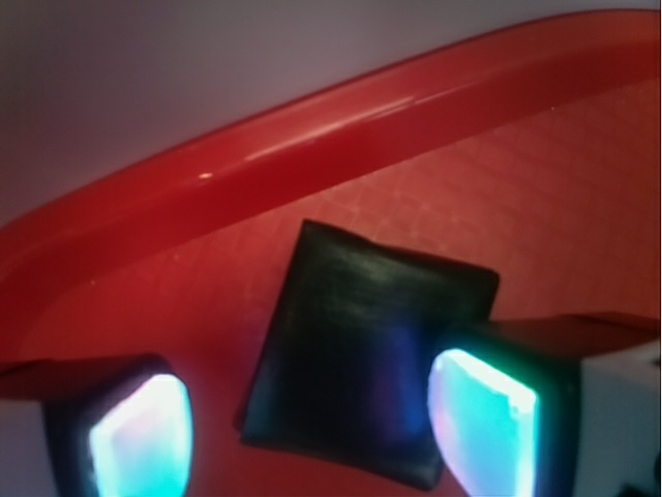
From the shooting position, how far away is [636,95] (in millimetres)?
82

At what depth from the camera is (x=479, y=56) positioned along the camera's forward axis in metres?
0.072
